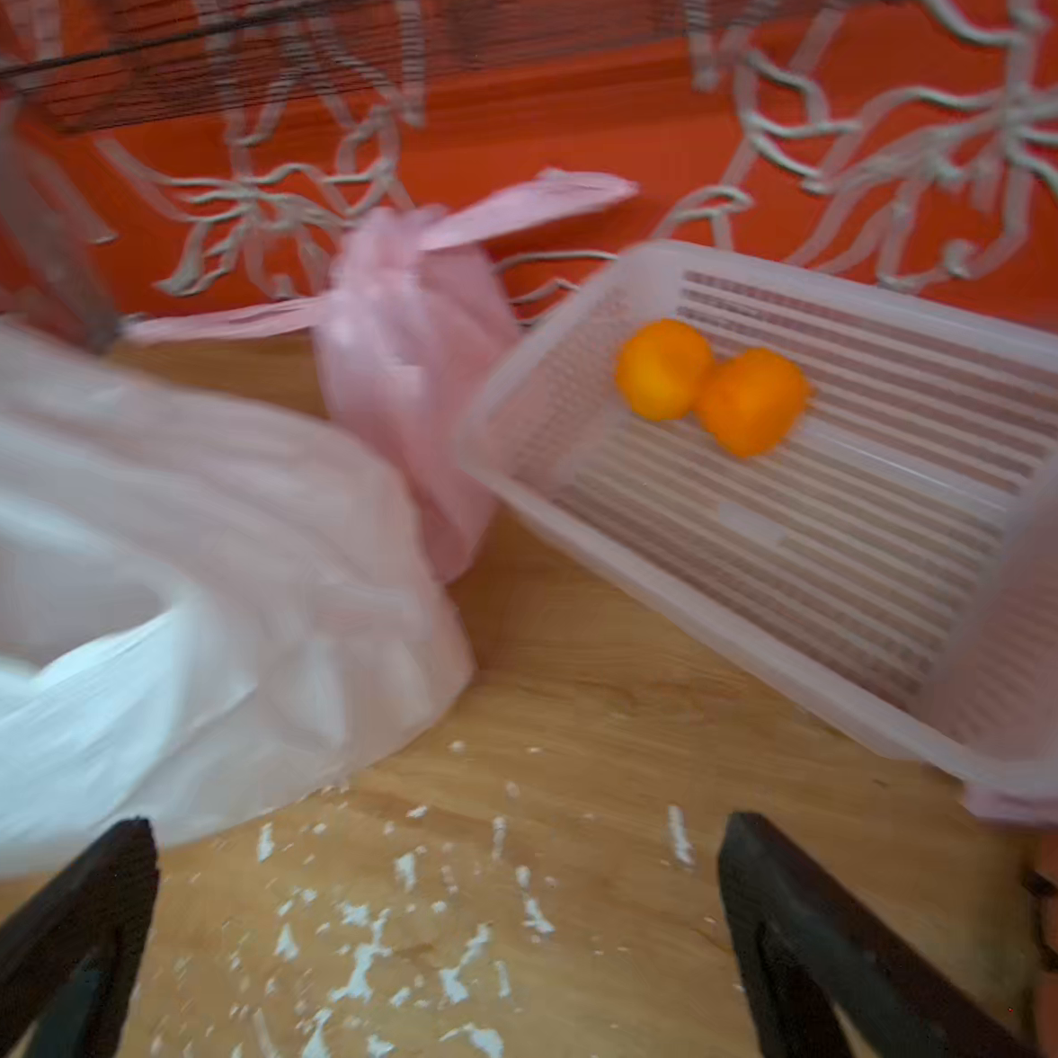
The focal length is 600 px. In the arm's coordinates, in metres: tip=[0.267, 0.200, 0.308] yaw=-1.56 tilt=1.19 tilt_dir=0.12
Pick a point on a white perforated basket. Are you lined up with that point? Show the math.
White perforated basket: at (941, 565)
Spot straight below the gripper: (591, 1000)
Error right in the picture ≈ 0.257 m
Error up in the picture ≈ 0.209 m
Picture right, in the arm's axes = (cos(yaw), sin(yaw)) = (cos(-1.56), sin(-1.56)) = (0.011, -1.000)
Picture up, in the arm's axes = (-sin(yaw), cos(yaw)) = (1.000, 0.011)
Move = error right × picture right + error up × picture up = 0.257 × (0.011, -1.000) + 0.209 × (1.000, 0.011) = (0.212, -0.255) m
New position = tip + move = (0.267, 0.200) + (0.212, -0.255) = (0.479, -0.055) m
Distance to move = √(0.212² + (-0.255)²) = 0.332 m
Lined up (within 0.02 m)? 0.332 ≥ 0.02, so no
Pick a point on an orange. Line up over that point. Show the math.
Orange: at (660, 367)
Spot straight below the gripper: (591, 1000)
Error right in the picture ≈ 0.112 m
Error up in the picture ≈ 0.359 m
Picture right, in the arm's axes = (cos(yaw), sin(yaw)) = (cos(-1.56), sin(-1.56)) = (0.011, -1.000)
Picture up, in the arm's axes = (-sin(yaw), cos(yaw)) = (1.000, 0.011)
Move = error right × picture right + error up × picture up = 0.112 × (0.011, -1.000) + 0.359 × (1.000, 0.011) = (0.360, -0.108) m
New position = tip + move = (0.267, 0.200) + (0.360, -0.108) = (0.627, 0.092) m
Distance to move = √(0.360² + (-0.108)²) = 0.376 m
Lined up already (within 0.02 m)? 0.376 ≥ 0.02, so no
